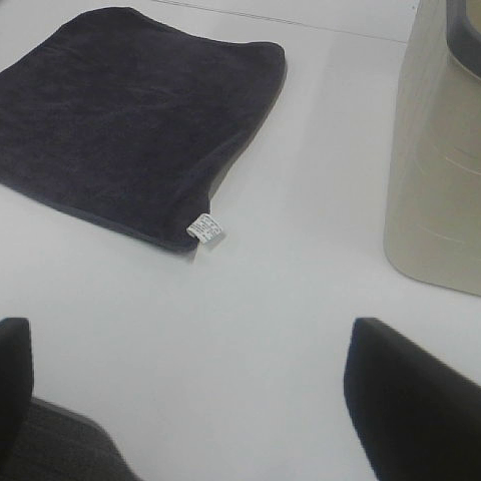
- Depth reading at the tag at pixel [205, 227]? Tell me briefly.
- Approximately 43.6 centimeters.
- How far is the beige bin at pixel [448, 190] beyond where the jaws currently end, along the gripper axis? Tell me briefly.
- Roughly 21.1 centimeters ahead of the tips.
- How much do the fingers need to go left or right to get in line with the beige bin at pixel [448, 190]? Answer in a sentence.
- I'd say 17.3 centimeters to the right.
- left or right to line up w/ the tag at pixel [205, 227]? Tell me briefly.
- Right, as far as I can tell.
